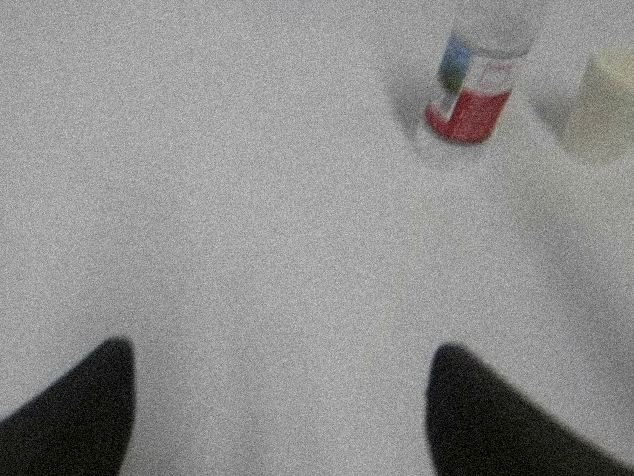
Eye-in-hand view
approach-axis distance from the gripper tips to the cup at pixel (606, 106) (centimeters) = 35.9
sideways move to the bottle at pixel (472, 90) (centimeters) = 14.6 to the right
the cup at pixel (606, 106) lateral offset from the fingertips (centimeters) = 26.6 to the right
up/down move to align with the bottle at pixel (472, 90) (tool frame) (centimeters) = 1.4 up
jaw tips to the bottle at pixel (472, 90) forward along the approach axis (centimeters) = 33.1
